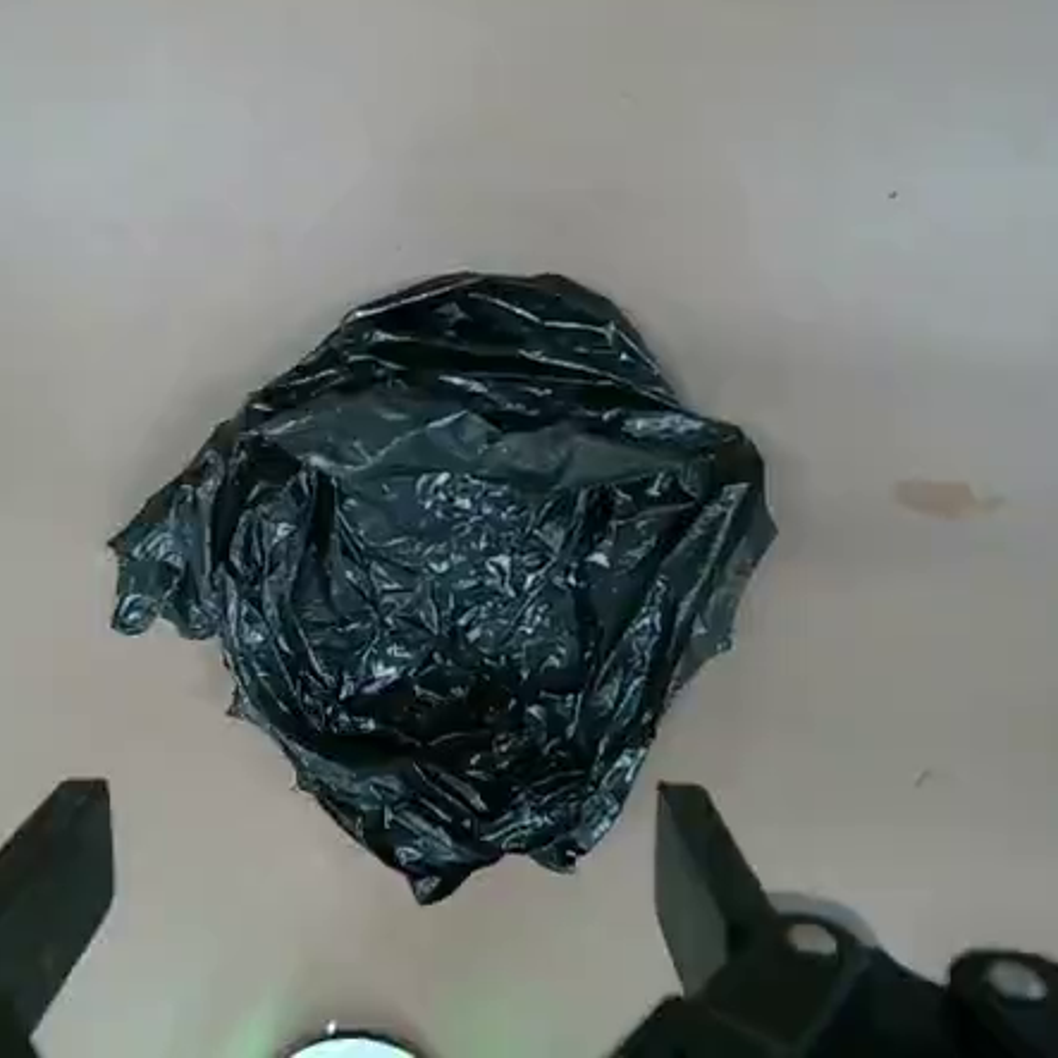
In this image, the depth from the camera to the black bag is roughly 59.9 centimeters.
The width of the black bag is 32.5 centimeters.
